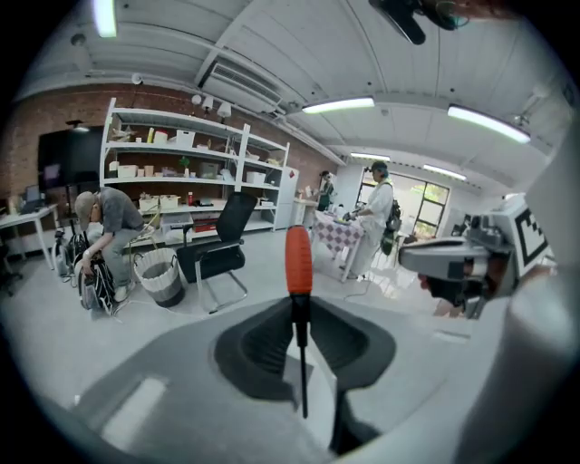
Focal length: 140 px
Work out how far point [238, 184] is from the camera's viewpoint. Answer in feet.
6.9
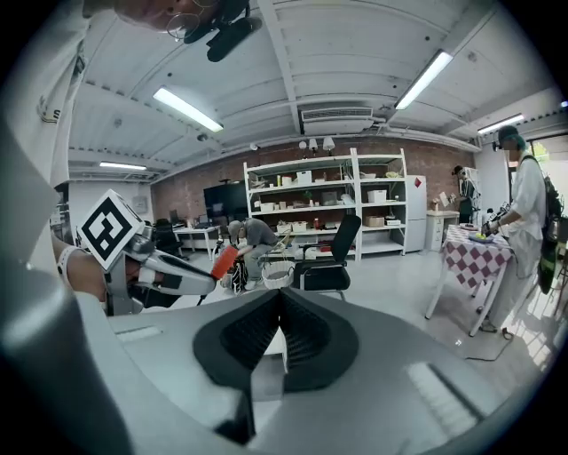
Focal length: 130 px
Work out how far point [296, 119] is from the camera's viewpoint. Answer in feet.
6.8
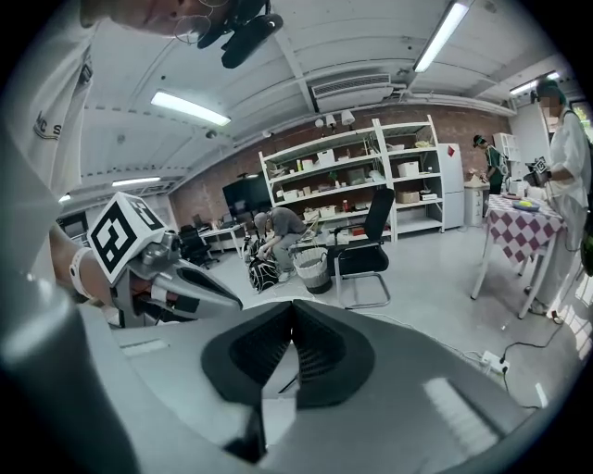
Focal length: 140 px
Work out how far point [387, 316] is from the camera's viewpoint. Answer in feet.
3.0
